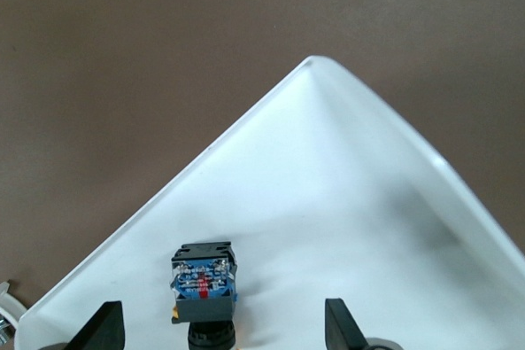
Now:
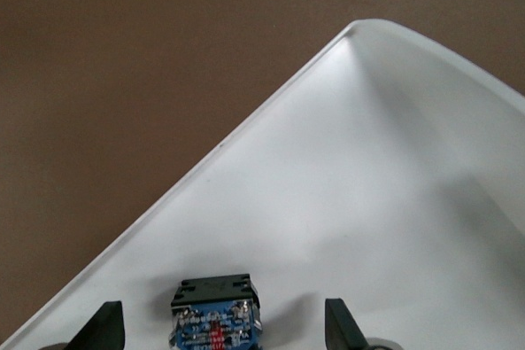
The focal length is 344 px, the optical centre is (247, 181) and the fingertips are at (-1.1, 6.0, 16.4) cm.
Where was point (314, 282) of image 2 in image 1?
[279, 248]
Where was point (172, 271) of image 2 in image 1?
[175, 237]
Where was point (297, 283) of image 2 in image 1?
[266, 249]
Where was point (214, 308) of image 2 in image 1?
[201, 263]
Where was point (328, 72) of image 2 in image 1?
[292, 93]
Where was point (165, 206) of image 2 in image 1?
[169, 190]
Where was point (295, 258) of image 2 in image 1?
[265, 230]
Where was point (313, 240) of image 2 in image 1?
[279, 217]
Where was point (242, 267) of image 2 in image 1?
[225, 236]
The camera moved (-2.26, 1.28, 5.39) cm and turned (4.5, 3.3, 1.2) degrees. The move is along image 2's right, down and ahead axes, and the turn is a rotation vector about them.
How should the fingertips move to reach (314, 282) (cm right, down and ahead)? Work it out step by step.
Match in image 1: (279, 248)
Lens distortion: small
With the camera's turn undone = (279, 248) rotated by (-4.5, -3.3, -1.2) degrees = (261, 276)
Shift in x = 261 - 314 = -53 px
Pixels from centre = 261 - 247 = 14 px
Depth = (focal length · move right - pixels from centre · move ahead) / shift = (344 · (-2.26) - 14 · 5.39) / (-53) = (-777.44 - 75.46) / (-53) = -852.9 / (-53) = 16.1 cm
Right of the camera = (x - centre x) · depth / focal length = (314 - 247) · 16.1 / 344 = 3.1 cm
Down from the camera = (y - centre y) · depth / focal length = (282 - 181) · 16.1 / 344 = 4.7 cm
From the fingertips = (right, down, depth) - fingertips = (3.1, 4.7, 16.1) - (-1.1, 6.0, 16.4) = (4.2, -1.3, -0.3) cm
Between the fingers? maybe
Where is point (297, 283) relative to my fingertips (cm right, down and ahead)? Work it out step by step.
Match in image 1: (266, 249)
Lens distortion: small
With the camera's turn undone = (266, 249) rotated by (-4.5, -3.3, -1.2) degrees = (248, 277)
Shift in x = 248 - 297 = -49 px
Pixels from centre = 248 - 247 = 1 px
Depth = (focal length · move right - pixels from centre · move ahead) / shift = (344 · (-2.26) - 1 · 5.39) / (-49) = (-777.44 - 5.39) / (-49) = -782.83 / (-49) = 16.0 cm
Right of the camera = (x - centre x) · depth / focal length = (297 - 247) · 16.0 / 344 = 2.3 cm
Down from the camera = (y - centre y) · depth / focal length = (283 - 181) · 16.0 / 344 = 4.7 cm
From the fingertips = (right, down, depth) - fingertips = (2.3, 4.7, 16.0) - (-1.1, 6.0, 16.4) = (3.4, -1.3, -0.4) cm
Between the fingers? maybe
